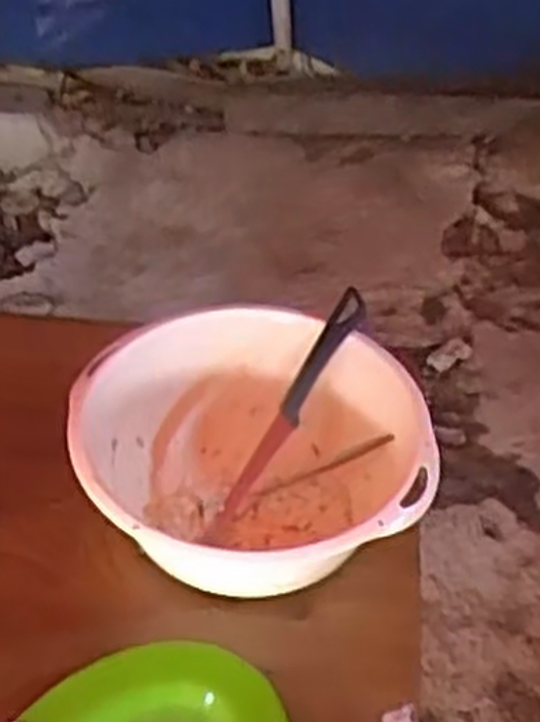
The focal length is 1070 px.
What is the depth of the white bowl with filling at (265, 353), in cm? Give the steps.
Edges: (68, 452), (439, 452)
Physical size ~ 26.5 cm
Size in pixels = 439 - 68 = 371 px
Depth = focal length * physical size / size in pixels = 1070 * 26.5 / 371 = 76.4 cm
